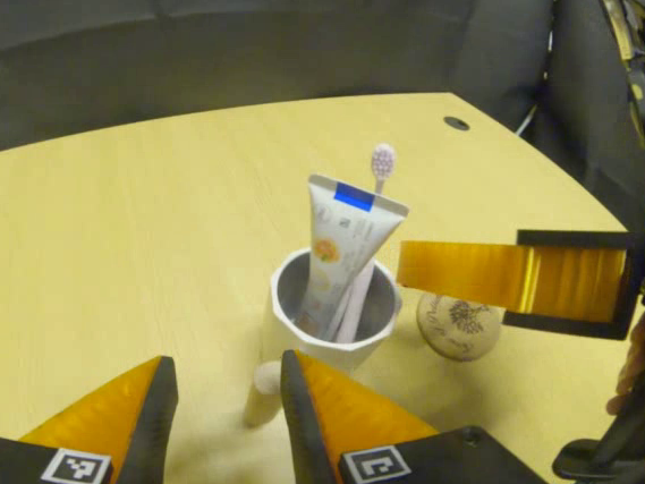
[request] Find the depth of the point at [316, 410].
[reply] It's about 111mm away.
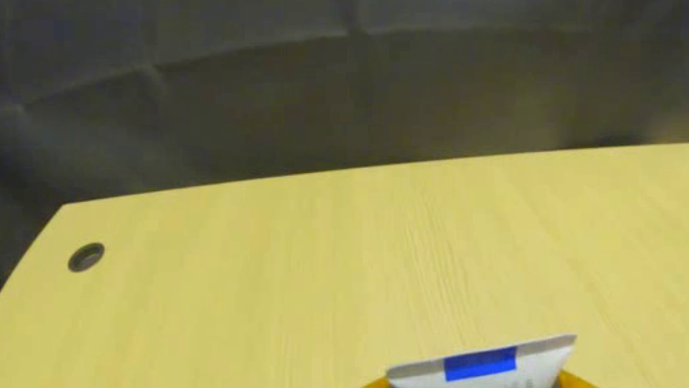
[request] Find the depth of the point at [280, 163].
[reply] It's about 678mm away.
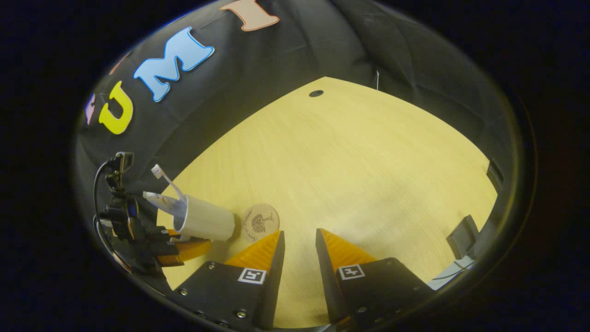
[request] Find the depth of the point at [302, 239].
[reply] It's about 223mm away.
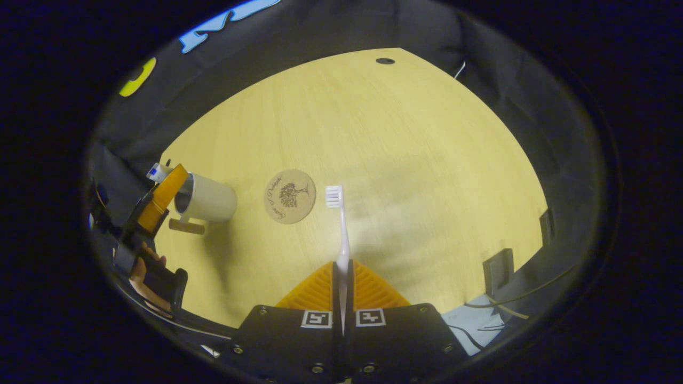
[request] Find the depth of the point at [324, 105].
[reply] It's about 325mm away.
